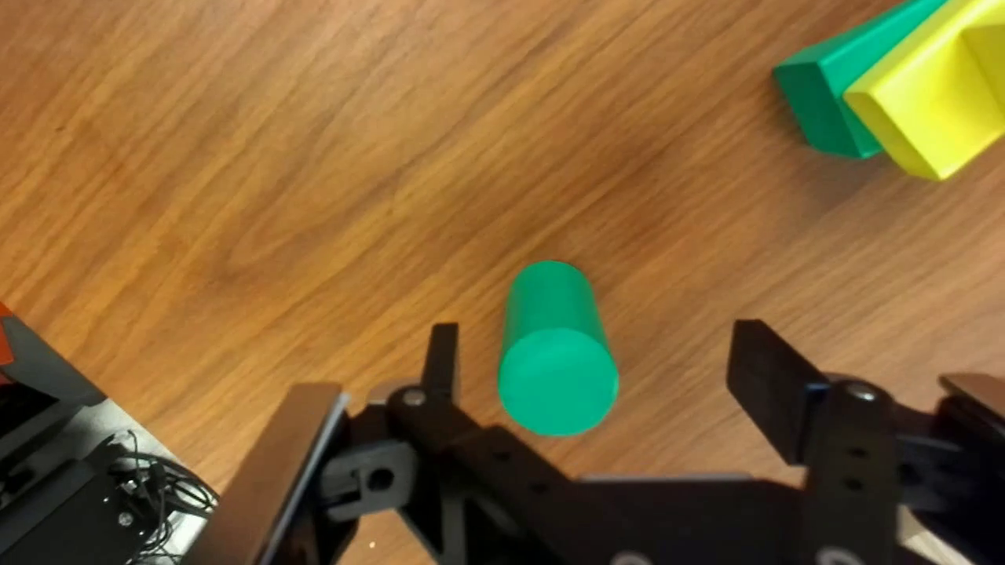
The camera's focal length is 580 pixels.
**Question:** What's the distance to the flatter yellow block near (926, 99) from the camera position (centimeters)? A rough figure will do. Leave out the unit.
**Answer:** 13

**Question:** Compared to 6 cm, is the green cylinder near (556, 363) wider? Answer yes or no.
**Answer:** no

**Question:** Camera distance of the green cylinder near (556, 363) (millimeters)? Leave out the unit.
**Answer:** 140

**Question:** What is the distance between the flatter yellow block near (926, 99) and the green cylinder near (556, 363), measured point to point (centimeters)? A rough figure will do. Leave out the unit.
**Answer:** 10

